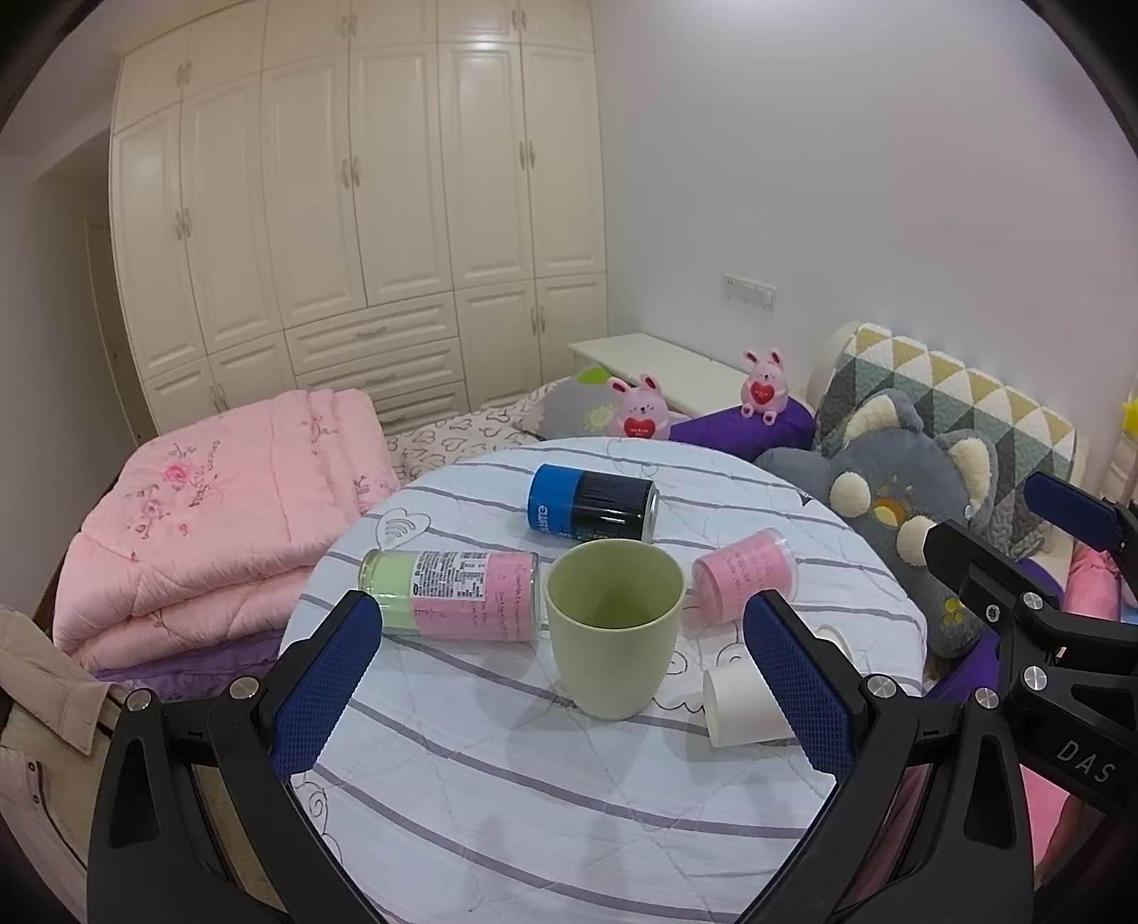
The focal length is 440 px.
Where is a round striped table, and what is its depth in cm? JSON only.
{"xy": [498, 782], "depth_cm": 21.4}
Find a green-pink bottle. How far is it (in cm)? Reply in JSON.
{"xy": [456, 594], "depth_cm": 28.5}
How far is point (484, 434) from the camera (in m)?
1.539
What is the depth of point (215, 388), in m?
1.483
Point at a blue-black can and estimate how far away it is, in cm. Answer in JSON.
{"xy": [592, 503], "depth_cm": 37.7}
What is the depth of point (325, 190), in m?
1.347
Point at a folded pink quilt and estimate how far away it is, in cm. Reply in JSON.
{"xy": [214, 512], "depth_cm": 72.0}
